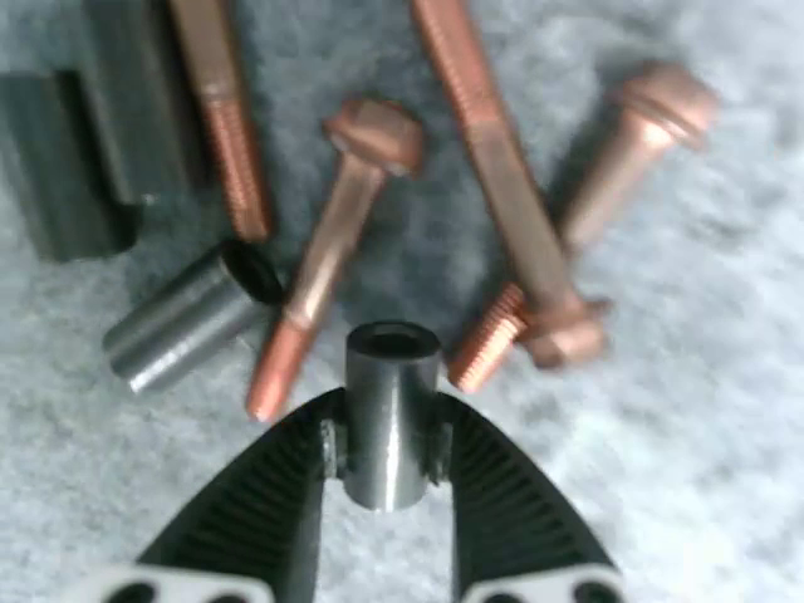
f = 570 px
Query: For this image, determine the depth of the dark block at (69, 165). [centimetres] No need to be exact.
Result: 10 centimetres.
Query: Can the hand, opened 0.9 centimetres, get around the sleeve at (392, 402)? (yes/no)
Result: No.
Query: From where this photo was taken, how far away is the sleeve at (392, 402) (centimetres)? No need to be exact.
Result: 11 centimetres.
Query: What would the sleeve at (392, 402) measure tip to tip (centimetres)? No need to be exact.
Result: 4 centimetres.
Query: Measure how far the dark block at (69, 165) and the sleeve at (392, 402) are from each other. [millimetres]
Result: 72 millimetres.
